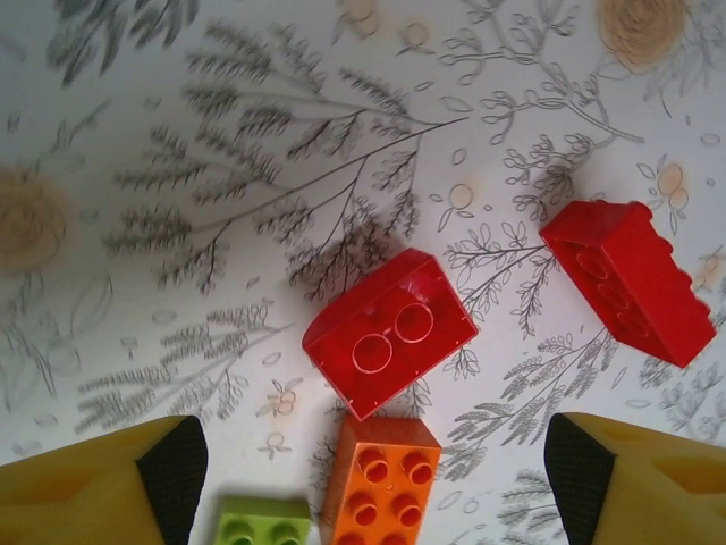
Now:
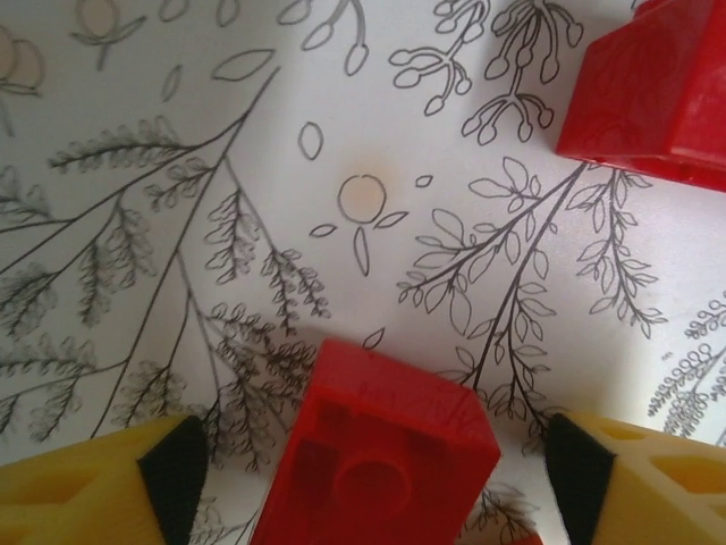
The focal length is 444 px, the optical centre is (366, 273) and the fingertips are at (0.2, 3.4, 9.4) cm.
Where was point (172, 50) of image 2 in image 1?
[434, 75]
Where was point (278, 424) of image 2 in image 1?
[343, 279]
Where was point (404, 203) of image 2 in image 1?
[474, 211]
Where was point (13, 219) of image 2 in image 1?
[299, 75]
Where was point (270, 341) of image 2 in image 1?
[374, 232]
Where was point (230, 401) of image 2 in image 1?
[329, 250]
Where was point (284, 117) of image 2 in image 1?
[455, 138]
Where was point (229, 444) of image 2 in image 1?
[308, 275]
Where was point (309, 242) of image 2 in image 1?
[426, 199]
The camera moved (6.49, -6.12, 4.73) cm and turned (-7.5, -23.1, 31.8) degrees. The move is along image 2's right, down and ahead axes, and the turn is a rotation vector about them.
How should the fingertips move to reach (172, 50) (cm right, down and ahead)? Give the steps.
Same point in image 1: (434, 75)
Lens distortion: small
Without the rotation = (434, 75) rotated by (7.5, 23.1, -31.8) degrees = (479, -83)
Disparity in x = 479 − 172 = 307 px
Pixels from centre = 479 − 366 = 113 px
Depth = (focal length × move right − pixels from centre × move ahead) ÷ disparity = (444 × 6.49 − 113 × 4.73) ÷ 307 = (2881.56 − 534.49) ÷ 307 = 2347.07 ÷ 307 = 7.6 cm
Right of the camera = (x − centre x) × depth ÷ focal length = (172 − 366) × 7.6 ÷ 444 = -3.3 cm
Down from the camera = (y − centre y) × depth ÷ focal length = (50 − 273) × 7.6 ÷ 444 = -3.8 cm
Offset = (right, down, depth) − fingertips = (-3.3, -3.8, 7.6) − (0.2, 3.4, 9.4) = (-3.5, -7.2, -1.8) cm
Would closing now pinch that exact spot? no
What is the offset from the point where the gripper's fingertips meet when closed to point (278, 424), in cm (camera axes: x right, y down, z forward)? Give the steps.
Same point in image 1: (343, 279)
Lens distortion: small
Without the rotation = (343, 279) rotated by (7.5, 23.1, -31.8) degrees = (510, 182)
Disparity in y = 182 − 424 = -242 px
Pixels from centre = 182 − 273 = -91 px
Depth = (focal length × move down − pixels from centre × move ahead) ÷ disparity = (444 × (-6.12) − (-91) × 4.73) ÷ (-242) = (-2717.28 − (-430.43)) ÷ (-242) = -2286.85 ÷ (-242) = 9.4 cm
Right of the camera = (x − centre x) × depth ÷ focal length = (278 − 366) × 9.4 ÷ 444 = -1.9 cm
Down from the camera = (y − centre y) × depth ÷ focal length = (424 − 273) × 9.4 ÷ 444 = 3.2 cm
Offset = (right, down, depth) − fingertips = (-1.9, 3.2, 9.4) − (0.2, 3.4, 9.4) = (-2.1, -0.2, 0.0) cm
Would closing now pinch that exact spot? maybe
